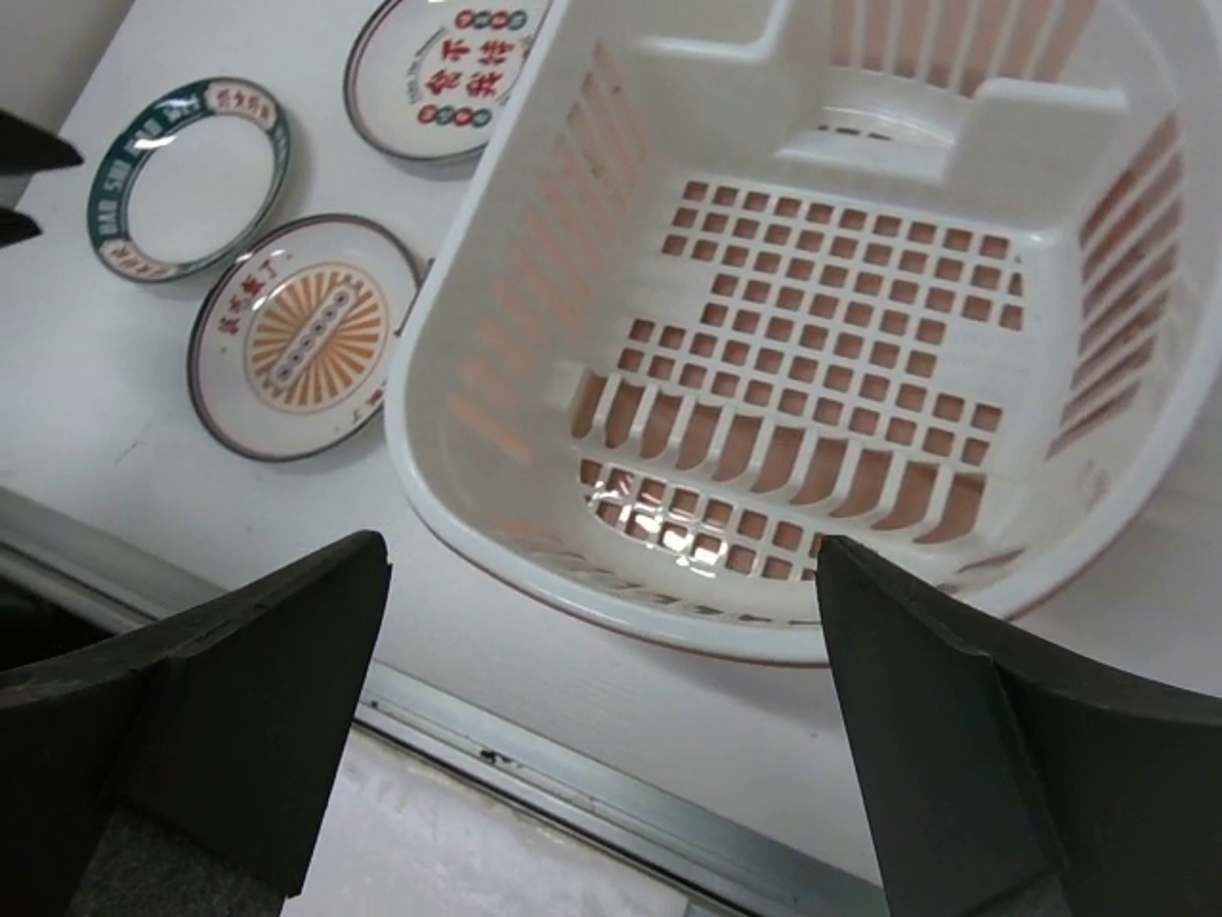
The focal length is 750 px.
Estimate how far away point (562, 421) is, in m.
0.459
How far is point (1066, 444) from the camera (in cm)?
36.4
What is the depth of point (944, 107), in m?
0.470
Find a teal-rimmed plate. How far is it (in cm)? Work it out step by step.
Location: (188, 182)
Edge pixels: (105, 265), (272, 98)
Size in the image = √((272 − 105)² + (265 − 98)²) = 236 px
Real size ≈ 19.7 cm
Distance from the camera = focal length × real size / size in the image = 750 × 19.7 / 236 = 62.6 cm
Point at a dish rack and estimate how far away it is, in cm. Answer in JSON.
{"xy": [795, 272], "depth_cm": 48.6}
